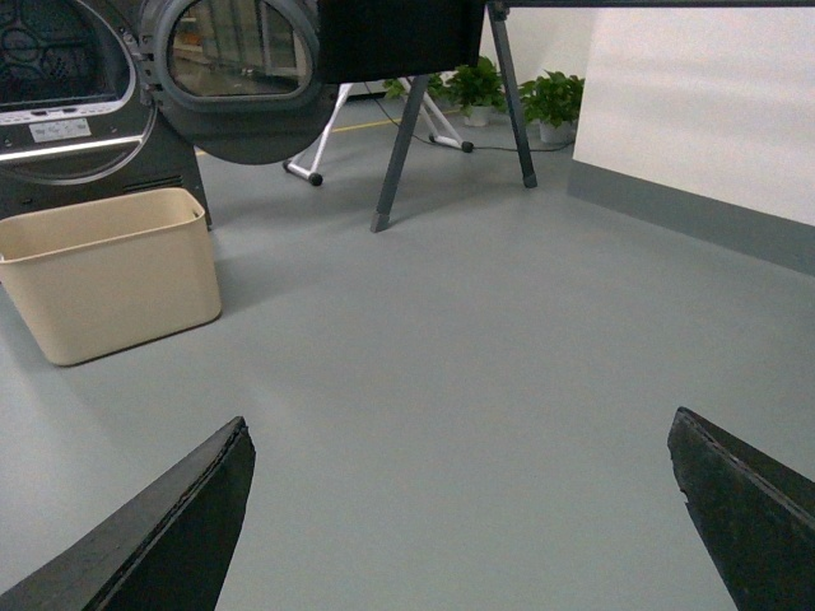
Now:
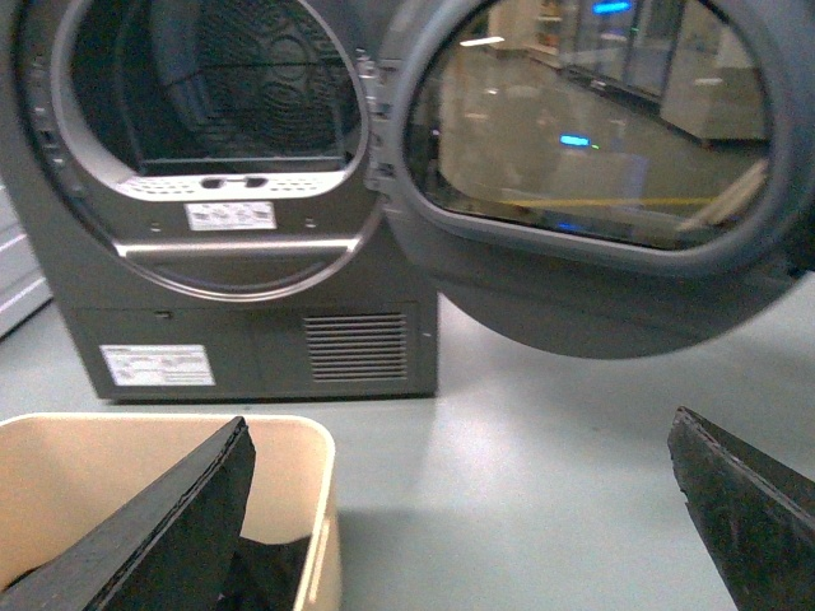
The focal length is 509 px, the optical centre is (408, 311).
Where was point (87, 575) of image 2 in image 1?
on the gripper
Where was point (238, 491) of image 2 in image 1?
on the gripper
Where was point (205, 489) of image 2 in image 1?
on the gripper
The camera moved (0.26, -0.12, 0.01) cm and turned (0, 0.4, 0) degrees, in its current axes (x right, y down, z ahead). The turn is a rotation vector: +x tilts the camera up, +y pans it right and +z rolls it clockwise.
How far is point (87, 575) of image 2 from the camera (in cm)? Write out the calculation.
In image 1: it moves with the camera, so can't triangulate
Depth by eye ~ 6.2 cm
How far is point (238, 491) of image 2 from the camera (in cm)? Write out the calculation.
In image 1: it moves with the camera, so can't triangulate
Depth by eye ~ 9.2 cm
